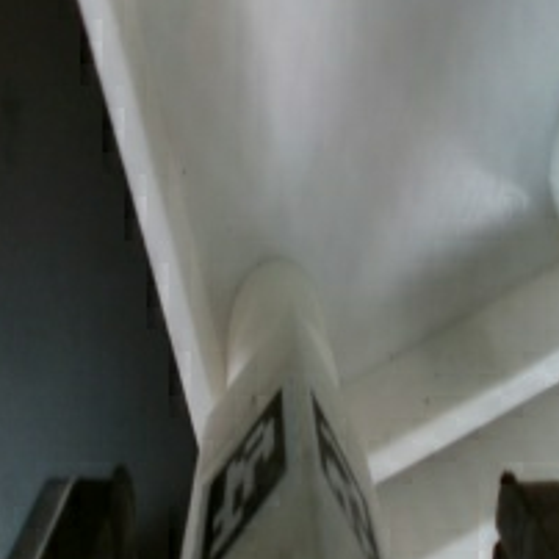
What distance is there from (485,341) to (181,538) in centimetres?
12.0

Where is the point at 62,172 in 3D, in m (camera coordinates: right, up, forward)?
(-0.067, 0.019, 0.137)

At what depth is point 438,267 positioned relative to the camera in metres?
0.155

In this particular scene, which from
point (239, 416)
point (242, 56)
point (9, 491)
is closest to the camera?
point (239, 416)

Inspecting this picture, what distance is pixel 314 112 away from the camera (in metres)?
0.139

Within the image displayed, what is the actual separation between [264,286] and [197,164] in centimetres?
3.0

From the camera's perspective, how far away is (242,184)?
0.465ft

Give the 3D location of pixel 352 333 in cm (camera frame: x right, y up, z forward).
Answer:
(2.7, -1.1, 15.7)

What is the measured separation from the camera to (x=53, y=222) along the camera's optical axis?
5.52 inches

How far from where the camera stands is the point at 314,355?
0.111 metres

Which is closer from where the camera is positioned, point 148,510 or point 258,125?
point 258,125

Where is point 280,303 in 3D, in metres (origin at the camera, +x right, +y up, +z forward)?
(0.000, -0.004, 0.136)

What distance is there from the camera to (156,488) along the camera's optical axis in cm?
16.6

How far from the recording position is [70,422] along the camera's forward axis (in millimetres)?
156

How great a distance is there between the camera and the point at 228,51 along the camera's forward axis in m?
0.132

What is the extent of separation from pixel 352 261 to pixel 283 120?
0.037 m

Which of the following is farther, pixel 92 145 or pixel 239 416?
pixel 92 145

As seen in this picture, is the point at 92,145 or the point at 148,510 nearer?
the point at 92,145

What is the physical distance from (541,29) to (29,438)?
0.623ft

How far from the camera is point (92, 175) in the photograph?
138mm

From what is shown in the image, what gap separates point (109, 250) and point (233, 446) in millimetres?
73

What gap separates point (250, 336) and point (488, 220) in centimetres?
8.7

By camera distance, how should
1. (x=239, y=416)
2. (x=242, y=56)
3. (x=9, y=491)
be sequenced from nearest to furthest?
(x=239, y=416) → (x=242, y=56) → (x=9, y=491)
